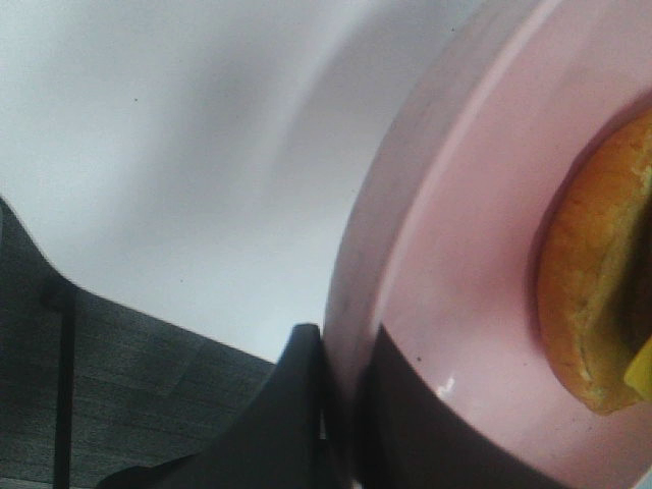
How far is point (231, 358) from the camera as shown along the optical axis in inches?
42.81

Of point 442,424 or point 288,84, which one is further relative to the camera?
point 288,84

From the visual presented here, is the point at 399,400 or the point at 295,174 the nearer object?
the point at 399,400

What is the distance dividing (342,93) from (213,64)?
5.5 cm

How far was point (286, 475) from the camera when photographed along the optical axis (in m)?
0.061

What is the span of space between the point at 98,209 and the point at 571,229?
159 millimetres

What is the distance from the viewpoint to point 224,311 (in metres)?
0.229

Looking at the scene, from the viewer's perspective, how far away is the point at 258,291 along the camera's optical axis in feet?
0.764

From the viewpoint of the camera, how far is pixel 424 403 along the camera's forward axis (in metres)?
0.083

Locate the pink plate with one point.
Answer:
[457, 255]

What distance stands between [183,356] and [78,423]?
0.748 feet

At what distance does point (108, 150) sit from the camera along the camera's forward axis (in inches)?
7.04

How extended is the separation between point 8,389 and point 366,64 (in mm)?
964

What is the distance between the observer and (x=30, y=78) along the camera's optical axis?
160 millimetres

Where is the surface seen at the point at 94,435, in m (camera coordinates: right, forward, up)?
(-0.462, 1.023, -0.417)

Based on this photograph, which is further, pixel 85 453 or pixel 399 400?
pixel 85 453

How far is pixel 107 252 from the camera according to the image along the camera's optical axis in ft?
0.635

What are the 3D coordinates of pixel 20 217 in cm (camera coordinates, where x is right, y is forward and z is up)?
(-10.4, 17.5, 0.3)

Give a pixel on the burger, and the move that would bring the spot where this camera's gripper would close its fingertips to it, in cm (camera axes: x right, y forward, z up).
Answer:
(595, 294), offset (7.8, 2.8, 1.1)
